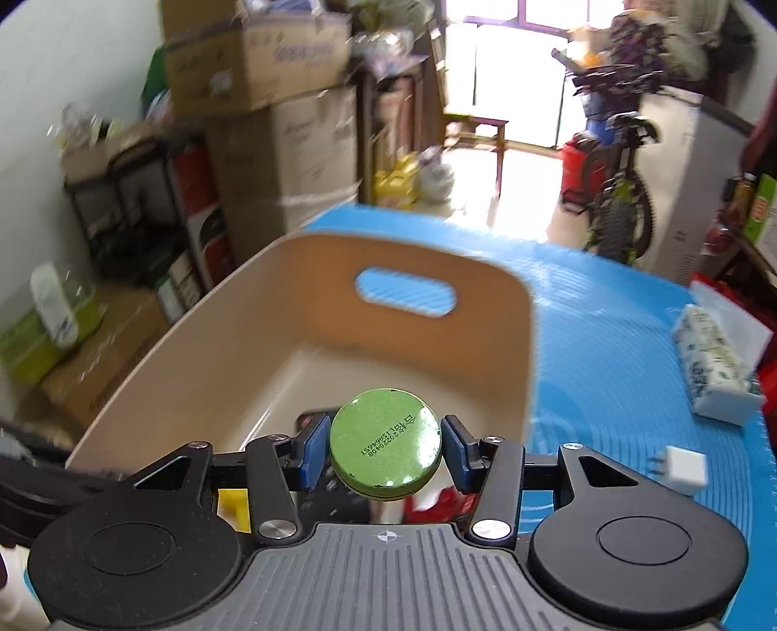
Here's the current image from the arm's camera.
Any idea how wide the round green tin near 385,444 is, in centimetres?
4.0 centimetres
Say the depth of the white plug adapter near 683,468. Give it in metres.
0.216 metres
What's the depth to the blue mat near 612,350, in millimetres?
346 millimetres
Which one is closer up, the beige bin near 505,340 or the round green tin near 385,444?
the round green tin
